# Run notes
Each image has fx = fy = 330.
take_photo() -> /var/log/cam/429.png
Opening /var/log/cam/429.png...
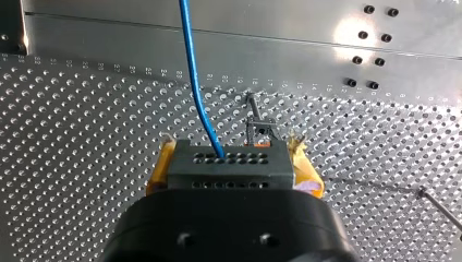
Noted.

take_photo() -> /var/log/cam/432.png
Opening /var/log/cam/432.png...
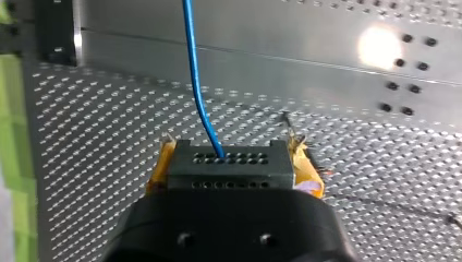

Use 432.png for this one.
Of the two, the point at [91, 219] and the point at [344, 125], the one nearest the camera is the point at [344, 125].
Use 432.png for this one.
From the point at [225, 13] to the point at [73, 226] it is 17.4 in.
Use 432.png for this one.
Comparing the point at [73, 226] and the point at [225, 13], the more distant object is the point at [73, 226].
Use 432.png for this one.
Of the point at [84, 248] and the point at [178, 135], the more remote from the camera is the point at [84, 248].
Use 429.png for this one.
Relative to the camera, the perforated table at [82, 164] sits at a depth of 19.7 in.
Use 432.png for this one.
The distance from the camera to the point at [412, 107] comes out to 18.1 in.
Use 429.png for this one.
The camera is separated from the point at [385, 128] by 18.9 in.
